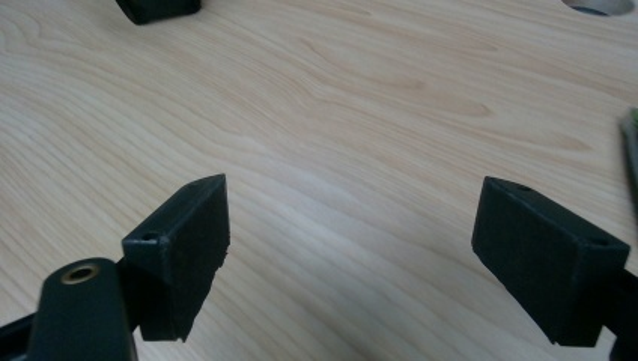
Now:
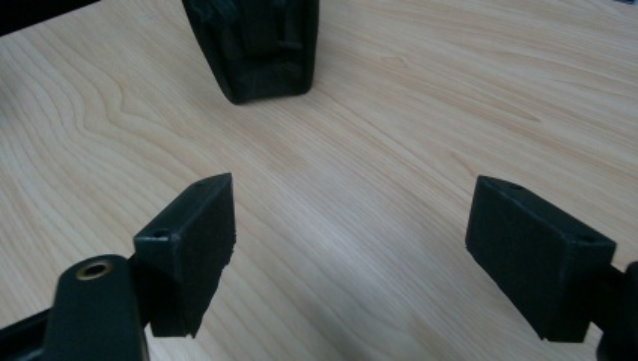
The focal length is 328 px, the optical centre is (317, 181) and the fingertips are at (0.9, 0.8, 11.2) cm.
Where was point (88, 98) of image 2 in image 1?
[7, 31]
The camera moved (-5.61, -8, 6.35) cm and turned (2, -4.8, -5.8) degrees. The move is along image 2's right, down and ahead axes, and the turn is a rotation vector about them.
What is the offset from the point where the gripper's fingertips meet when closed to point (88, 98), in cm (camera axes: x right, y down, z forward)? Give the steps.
Same point in image 1: (7, 31)
Lens distortion: small
Corrected for the turn = (7, 31) rotated by (-2, 4.8, 5.8) degrees = (74, 28)
Disparity in y = 28 − 98 = -70 px
Pixels from centre = 28 − 181 = -153 px
Depth = (focal length × move down − pixels from centre × move ahead) ÷ disparity = (328 × (-8) − (-153) × 6.35) ÷ (-70) = (-2624 − (-971.55)) ÷ (-70) = -1652.45 ÷ (-70) = 23.6 cm
Right of the camera ≈ -16.7 cm
Down from the camera ≈ -6.0 cm
From the fingertips = (right, down, depth) − fingertips = (-16.7, -6.0, 23.6) − (0.9, 0.8, 11.2) = (-17.6, -6.8, 12.4) cm
Between the fingers? no
